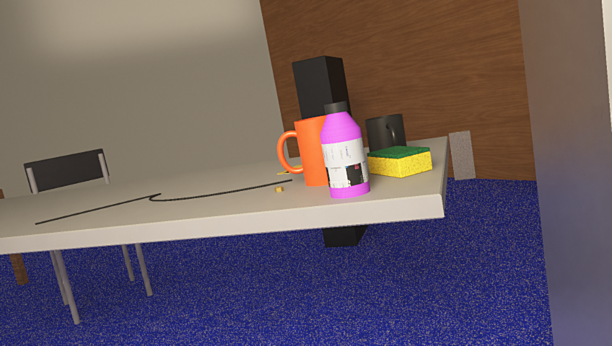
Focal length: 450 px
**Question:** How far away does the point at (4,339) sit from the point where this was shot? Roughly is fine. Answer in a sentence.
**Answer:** I'd estimate 2.31 meters.

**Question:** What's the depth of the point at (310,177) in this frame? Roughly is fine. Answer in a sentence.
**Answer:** Its depth is about 0.72 meters.

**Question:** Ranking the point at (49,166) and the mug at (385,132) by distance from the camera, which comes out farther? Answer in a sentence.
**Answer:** The point at (49,166) is the more distant one.

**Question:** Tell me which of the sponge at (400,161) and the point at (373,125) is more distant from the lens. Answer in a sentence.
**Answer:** The point at (373,125) is deeper.

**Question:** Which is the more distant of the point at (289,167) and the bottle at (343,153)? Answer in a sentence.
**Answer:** The point at (289,167) is further away.

